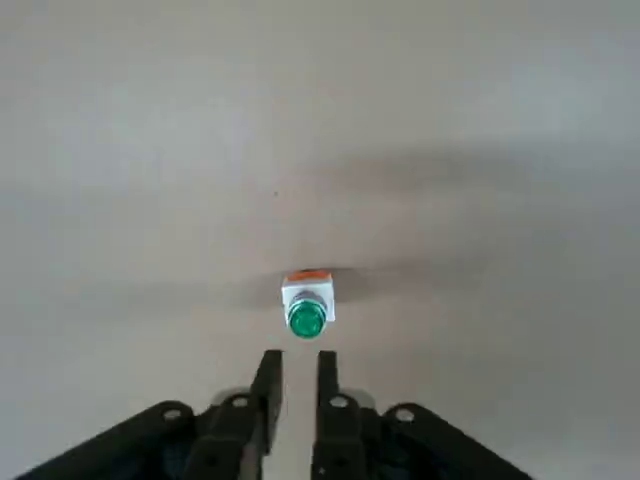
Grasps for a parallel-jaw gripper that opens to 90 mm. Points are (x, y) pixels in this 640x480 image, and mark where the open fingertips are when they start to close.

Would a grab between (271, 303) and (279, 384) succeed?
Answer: No

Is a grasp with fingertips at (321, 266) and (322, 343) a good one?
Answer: Yes

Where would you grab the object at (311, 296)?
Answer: [[294, 342], [321, 265]]

